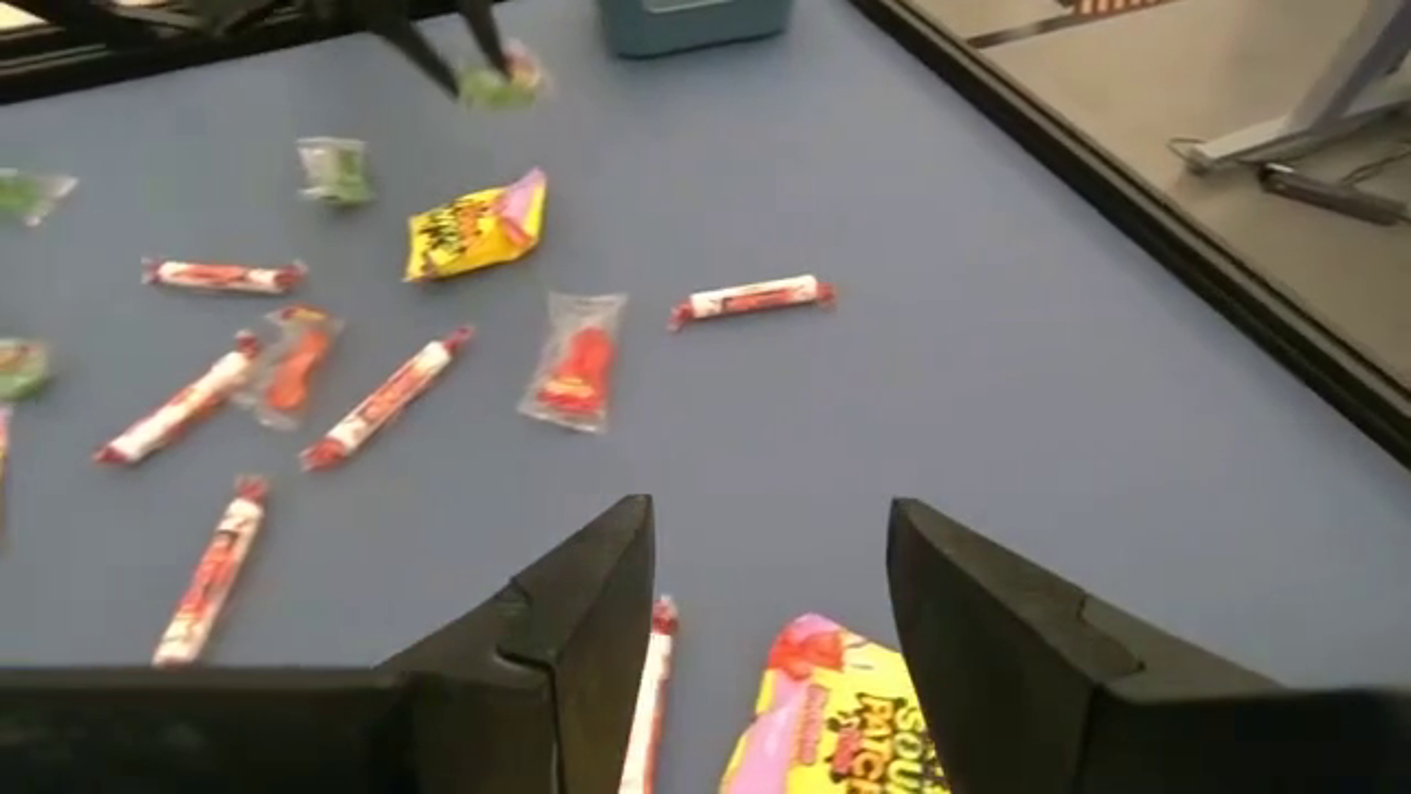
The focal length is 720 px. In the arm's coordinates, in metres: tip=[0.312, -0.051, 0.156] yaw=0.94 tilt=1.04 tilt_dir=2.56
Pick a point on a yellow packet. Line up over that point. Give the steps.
Yellow packet: at (849, 717)
Going straight down, the gripper lands at: (780, 756)
Offset right in the image: about 0.024 m
Offset up in the image: about 0.011 m
Image right, in the arm's axes = (cos(yaw), sin(yaw)) = (cos(0.94), sin(0.94)) = (0.590, 0.808)
Image up, in the arm's axes = (-sin(yaw), cos(yaw)) = (-0.808, 0.590)
Move = offset right * image right + offset up * image up = 0.024 * (0.590, 0.808) + 0.011 * (-0.808, 0.590) = (0.005, 0.026) m
Target = tip + move = (0.312, -0.051) + (0.005, 0.026) = (0.317, -0.025) m
Distance to move = sqrt(0.005^2 + 0.026^2) = 0.026 m
Lined up before the move (within 0.02 m)? 0.026 >= 0.02, so no
